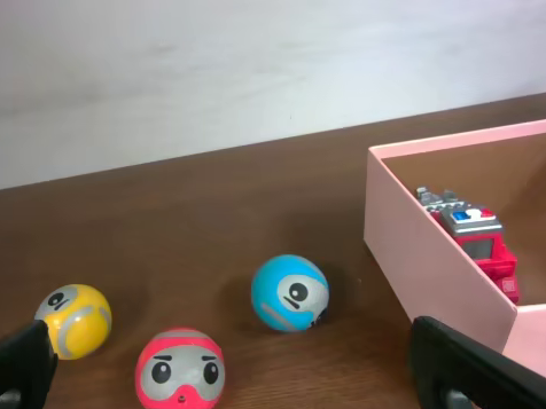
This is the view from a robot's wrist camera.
Counting only the direction the gripper points, the blue ball at (290, 288) is ahead of the jaw tips by 6 inches.
Measured from the fingertips, the yellow ball at (73, 311) is 9 inches away.
The box at (520, 167) lies ahead of the gripper tips, along the gripper axis, by 10 inches.
